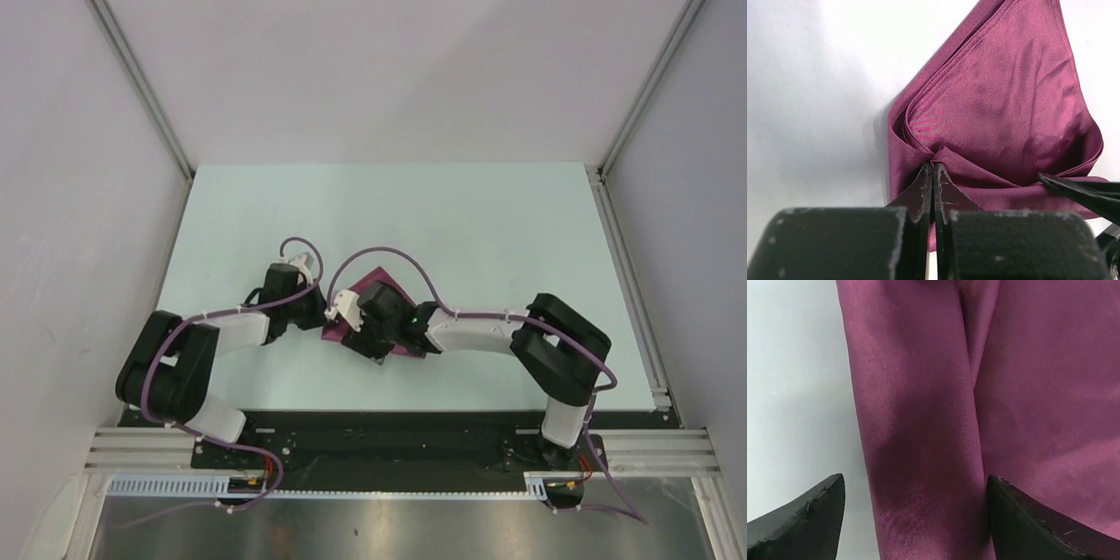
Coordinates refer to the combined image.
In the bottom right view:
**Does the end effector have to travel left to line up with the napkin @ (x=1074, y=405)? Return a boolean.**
false

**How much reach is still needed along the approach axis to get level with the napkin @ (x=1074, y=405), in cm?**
about 4.1 centimeters

